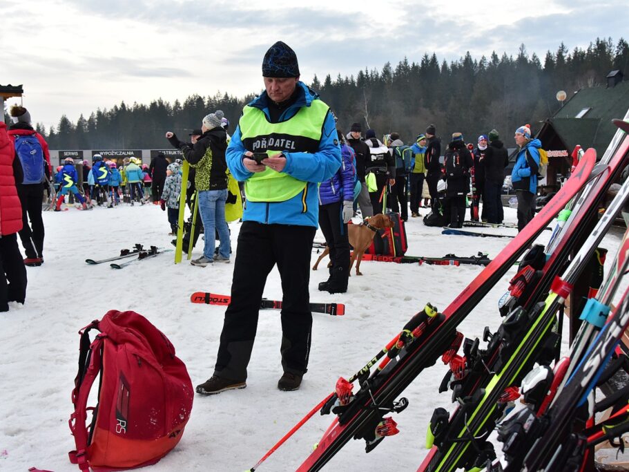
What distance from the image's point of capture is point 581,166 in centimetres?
251

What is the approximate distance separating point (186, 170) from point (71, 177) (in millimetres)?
11499

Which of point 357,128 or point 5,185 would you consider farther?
point 357,128

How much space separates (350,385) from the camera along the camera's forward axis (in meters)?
2.23

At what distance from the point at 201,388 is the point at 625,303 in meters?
2.34

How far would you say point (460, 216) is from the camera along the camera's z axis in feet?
39.8

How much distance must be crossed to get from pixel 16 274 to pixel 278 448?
3.79m

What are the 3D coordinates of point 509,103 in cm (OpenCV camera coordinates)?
(2422, -1650, 7131)

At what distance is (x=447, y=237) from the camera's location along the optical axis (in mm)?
10702

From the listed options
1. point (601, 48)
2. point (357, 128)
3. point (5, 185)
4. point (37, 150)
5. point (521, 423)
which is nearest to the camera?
point (521, 423)

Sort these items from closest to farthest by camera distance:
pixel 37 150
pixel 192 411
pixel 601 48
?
pixel 192 411 → pixel 37 150 → pixel 601 48

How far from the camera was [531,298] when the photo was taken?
2275mm

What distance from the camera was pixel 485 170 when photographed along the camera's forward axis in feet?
39.8

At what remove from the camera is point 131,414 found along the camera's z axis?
2.36 meters

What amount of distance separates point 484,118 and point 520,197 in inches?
2577

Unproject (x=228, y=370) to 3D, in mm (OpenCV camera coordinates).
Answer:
(-509, 790, 3351)

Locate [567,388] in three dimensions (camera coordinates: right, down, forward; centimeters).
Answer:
(76, 46, 172)

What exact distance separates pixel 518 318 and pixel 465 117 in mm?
72743

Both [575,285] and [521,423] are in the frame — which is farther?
[575,285]

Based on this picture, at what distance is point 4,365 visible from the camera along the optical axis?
3.81 metres

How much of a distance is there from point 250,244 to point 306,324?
602 mm

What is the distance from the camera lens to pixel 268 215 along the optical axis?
3287mm

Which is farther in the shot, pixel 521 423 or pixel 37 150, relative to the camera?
pixel 37 150
